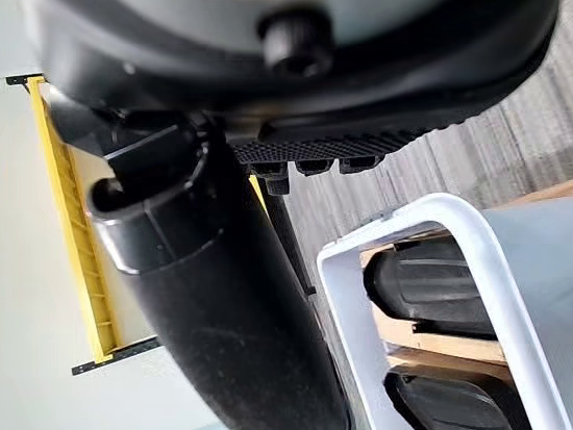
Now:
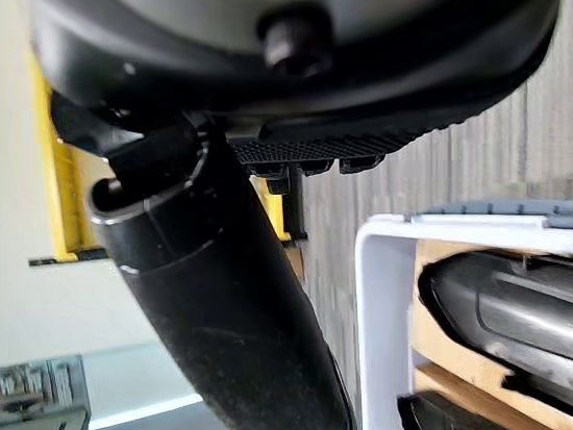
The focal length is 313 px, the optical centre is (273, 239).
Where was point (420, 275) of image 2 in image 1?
[363, 279]
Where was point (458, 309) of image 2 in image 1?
[390, 295]
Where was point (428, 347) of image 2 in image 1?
[390, 334]
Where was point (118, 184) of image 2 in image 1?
on the gripper
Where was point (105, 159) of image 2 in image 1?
on the gripper
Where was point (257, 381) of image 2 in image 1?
on the gripper
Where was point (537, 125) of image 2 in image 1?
[441, 155]
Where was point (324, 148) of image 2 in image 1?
on the gripper
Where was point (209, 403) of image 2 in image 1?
on the gripper
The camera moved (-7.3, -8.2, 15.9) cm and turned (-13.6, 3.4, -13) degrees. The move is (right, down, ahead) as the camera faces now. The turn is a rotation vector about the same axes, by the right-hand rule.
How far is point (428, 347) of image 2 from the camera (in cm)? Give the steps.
Match in image 1: (390, 334)
Lens distortion: small
Corrected for the turn = (390, 334) rotated by (13.6, -3.4, 13) degrees = (350, 276)
Shift in x = 350 - 428 = -78 px
Pixels from centre = 350 - 273 = 77 px
Depth = (focal length * move right - pixels from centre * move ahead) / shift = (313 * (-7.3) - 77 * 15.9) / (-78) = (-2284.9 - 1224.3) / (-78) = -3509.2 / (-78) = 45.0 cm
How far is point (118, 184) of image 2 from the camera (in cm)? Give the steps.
Match in image 1: it moves with the camera, so can't triangulate
Estimated depth ~ 6.0 cm
